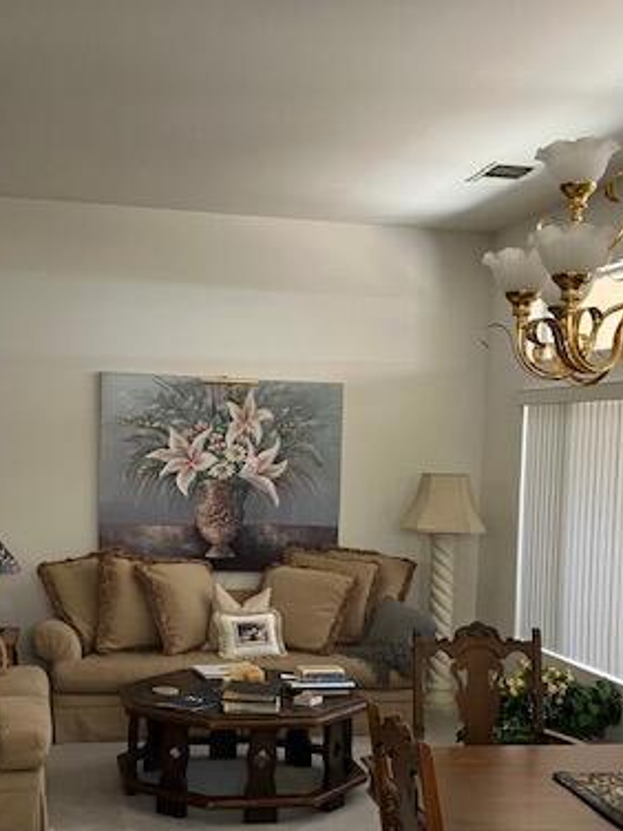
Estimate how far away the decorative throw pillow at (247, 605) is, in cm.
660.9
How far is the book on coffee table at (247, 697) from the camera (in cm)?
508.2
